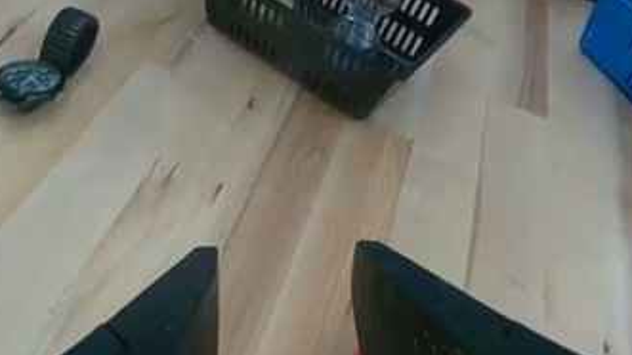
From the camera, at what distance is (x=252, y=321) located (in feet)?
0.934

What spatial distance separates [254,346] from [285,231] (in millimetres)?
67

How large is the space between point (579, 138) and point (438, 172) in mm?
131

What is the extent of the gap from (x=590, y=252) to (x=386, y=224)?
0.126 metres

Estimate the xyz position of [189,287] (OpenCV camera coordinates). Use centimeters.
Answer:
(-1.8, 1.5, 8.5)

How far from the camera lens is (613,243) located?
0.394m

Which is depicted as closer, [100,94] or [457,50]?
[100,94]

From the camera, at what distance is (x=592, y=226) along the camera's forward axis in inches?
15.74

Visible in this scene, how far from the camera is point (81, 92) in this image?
0.344 meters

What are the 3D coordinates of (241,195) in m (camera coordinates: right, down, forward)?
(-0.041, 0.010, 0.331)

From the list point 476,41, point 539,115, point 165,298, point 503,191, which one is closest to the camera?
point 165,298

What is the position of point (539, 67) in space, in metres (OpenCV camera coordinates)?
(0.173, -0.086, 0.508)

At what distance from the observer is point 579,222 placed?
397mm

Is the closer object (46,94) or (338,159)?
(46,94)

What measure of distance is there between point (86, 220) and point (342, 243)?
0.132 metres

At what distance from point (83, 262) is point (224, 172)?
0.308 feet

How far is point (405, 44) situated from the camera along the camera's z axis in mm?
450

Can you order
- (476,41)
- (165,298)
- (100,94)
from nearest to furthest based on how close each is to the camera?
(165,298) → (100,94) → (476,41)

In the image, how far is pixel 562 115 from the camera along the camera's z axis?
1.546ft

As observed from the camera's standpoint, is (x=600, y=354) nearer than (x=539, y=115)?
Yes

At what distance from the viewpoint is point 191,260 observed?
9.7 cm

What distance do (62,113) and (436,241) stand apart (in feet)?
0.720

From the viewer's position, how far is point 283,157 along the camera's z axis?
14.15 inches
